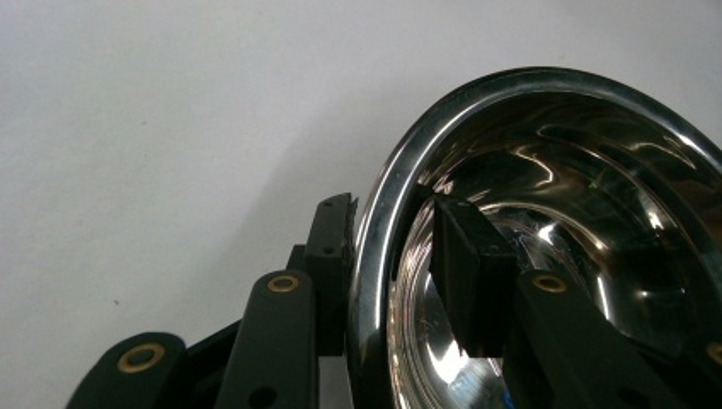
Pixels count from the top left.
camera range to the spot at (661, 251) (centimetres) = 10.7
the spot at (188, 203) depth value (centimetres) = 11.1
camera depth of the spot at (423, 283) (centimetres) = 10.3
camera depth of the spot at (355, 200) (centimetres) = 12.4
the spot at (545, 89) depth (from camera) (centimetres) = 9.2
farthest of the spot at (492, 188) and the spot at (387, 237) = spot at (492, 188)
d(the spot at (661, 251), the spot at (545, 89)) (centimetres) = 6.1
